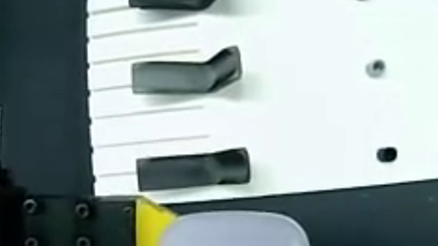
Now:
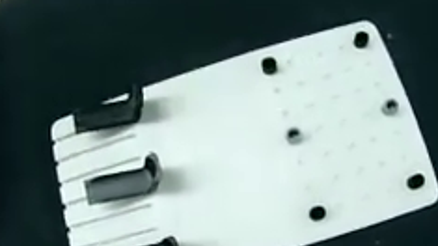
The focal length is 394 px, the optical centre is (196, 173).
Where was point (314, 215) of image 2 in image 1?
[381, 156]
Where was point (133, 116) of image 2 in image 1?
[201, 2]
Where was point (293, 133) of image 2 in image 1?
[376, 66]
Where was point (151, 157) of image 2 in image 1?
[231, 50]
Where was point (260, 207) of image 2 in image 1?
[328, 136]
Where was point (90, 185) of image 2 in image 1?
[138, 70]
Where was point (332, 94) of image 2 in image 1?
[416, 38]
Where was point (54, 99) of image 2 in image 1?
out of view
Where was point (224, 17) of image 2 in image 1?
out of view
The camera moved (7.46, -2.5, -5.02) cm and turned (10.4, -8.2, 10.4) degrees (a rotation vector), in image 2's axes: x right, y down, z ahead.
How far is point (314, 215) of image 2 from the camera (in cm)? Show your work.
In image 1: (381, 156)
Lens distortion: too large to triangulate
Depth ≈ 27.4 cm
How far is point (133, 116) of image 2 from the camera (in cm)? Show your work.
In image 1: (201, 2)
Lens distortion: too large to triangulate
Depth ≈ 31.0 cm
